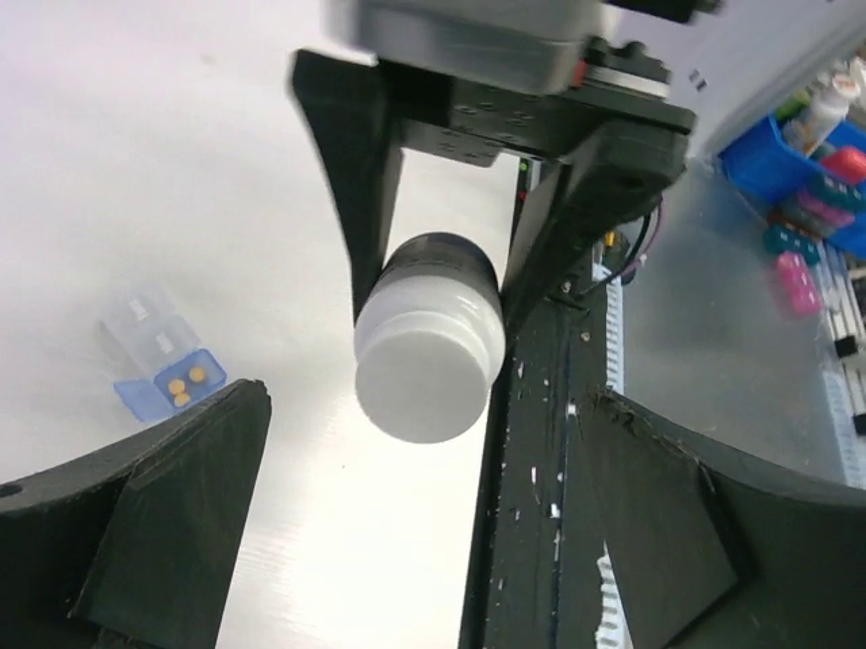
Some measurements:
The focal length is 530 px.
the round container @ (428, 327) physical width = 4.8 cm
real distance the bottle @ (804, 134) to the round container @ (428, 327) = 84.1 cm
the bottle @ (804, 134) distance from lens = 74.3 cm
